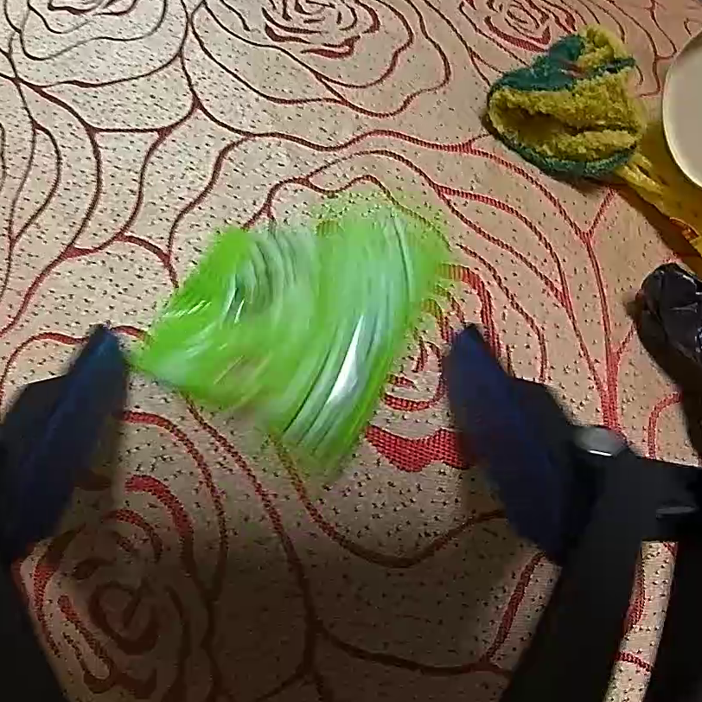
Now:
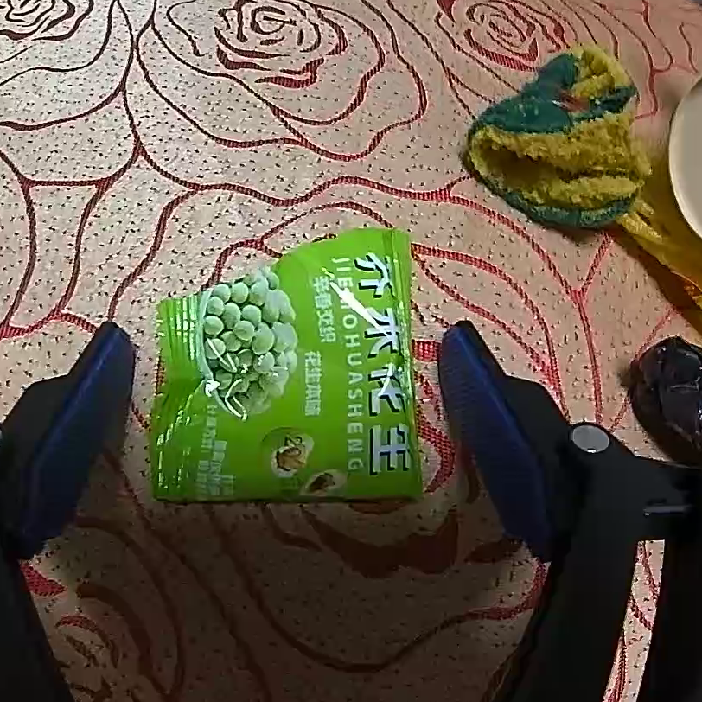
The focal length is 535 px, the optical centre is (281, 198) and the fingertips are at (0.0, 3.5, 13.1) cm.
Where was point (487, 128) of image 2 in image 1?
[503, 88]
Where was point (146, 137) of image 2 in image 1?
[203, 94]
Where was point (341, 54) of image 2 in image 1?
[375, 32]
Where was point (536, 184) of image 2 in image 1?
[546, 138]
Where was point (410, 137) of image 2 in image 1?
[436, 101]
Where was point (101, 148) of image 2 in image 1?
[162, 102]
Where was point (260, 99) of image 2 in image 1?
[304, 66]
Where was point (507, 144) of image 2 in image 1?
[521, 102]
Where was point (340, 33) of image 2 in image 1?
[374, 15]
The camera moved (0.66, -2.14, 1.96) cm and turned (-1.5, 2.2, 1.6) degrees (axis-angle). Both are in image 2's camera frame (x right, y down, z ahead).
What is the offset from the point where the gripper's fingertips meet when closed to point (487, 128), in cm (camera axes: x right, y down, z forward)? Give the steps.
In image 1: (503, 88)
Lens distortion: too large to triangulate
Depth ~ 14.1 cm
Right of the camera ~ 5.8 cm
Down from the camera ~ -2.0 cm
From the fingertips = (right, down, depth) - fingertips = (5.8, -2.0, 14.1) - (0.0, 3.5, 13.1) = (5.8, -5.5, 1.0) cm
Between the fingers? no
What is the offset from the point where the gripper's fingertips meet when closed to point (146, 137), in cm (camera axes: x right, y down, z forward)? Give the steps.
In image 1: (203, 94)
Lens distortion: small
With the camera's turn undone = (203, 94) rotated by (1.5, -2.2, -1.6) degrees = (178, 81)
Disparity in y = 81 - 137 = -56 px
Pixels from centre = 81 - 198 = -117 px
Depth = (focal length * move down - pixels from centre * move ahead) / disparity = (535 * (-2.14) - (-117) * 1.96) / (-56) = (-1144.9 - (-229.32)) / (-56) = -915.58 / (-56) = 16.3 cm
Right of the camera = (x - centre x) * depth / focal length = (146 - 281) * 16.3 / 535 = -4.1 cm
Down from the camera = (y - centre y) * depth / focal length = (137 - 198) * 16.3 / 535 = -1.9 cm
From the fingertips = (right, down, depth) - fingertips = (-4.1, -1.9, 16.3) - (0.0, 3.5, 13.1) = (-4.1, -5.4, 3.2) cm
Between the fingers? no
